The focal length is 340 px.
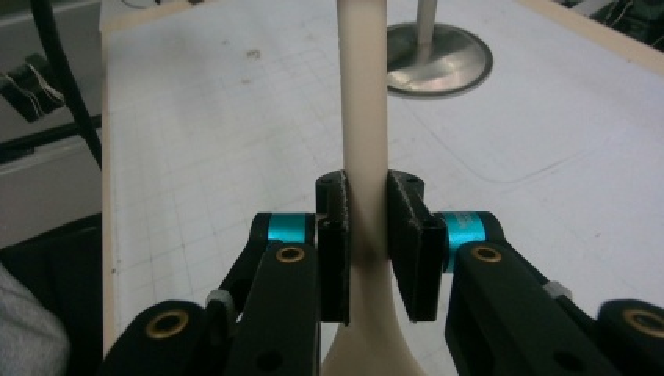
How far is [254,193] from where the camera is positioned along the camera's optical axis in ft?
0.892

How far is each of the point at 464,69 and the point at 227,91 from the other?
9.73 inches

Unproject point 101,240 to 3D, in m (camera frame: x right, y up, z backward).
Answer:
(-0.241, -0.056, -0.352)

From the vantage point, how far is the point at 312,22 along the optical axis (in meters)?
0.441

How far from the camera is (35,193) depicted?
1.138 m

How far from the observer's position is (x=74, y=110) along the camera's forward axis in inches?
16.28

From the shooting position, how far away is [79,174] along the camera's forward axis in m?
1.172

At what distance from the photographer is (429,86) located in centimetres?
33.4

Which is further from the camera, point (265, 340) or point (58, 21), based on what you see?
point (58, 21)

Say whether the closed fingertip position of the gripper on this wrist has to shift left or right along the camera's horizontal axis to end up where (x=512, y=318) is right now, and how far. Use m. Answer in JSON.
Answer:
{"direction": "right", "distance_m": 0.019}

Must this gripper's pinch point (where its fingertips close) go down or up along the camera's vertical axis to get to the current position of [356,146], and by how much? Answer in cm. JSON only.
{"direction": "up", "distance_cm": 1.7}

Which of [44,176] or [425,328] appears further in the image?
[44,176]

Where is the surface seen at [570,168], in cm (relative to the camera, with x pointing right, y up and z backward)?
(18.5, 1.5, -26.2)

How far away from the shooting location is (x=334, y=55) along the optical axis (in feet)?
1.272

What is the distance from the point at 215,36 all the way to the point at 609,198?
450mm

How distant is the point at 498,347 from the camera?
0.051 meters

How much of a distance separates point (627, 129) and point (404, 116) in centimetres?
18.4

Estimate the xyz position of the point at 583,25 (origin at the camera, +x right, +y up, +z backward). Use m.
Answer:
(0.290, 0.186, -0.389)

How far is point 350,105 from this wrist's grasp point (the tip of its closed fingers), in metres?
0.036

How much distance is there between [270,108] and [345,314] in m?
0.289

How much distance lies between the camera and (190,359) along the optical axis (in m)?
0.047

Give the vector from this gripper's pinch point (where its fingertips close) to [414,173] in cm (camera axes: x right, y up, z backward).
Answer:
(5.7, 1.8, -15.9)

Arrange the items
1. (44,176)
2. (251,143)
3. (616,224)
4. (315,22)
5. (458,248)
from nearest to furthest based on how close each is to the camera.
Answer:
(458,248) → (616,224) → (251,143) → (315,22) → (44,176)

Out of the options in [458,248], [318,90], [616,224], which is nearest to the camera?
[458,248]

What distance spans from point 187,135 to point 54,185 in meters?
1.162

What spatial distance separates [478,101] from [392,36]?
135 millimetres

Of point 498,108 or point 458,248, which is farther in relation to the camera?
point 498,108
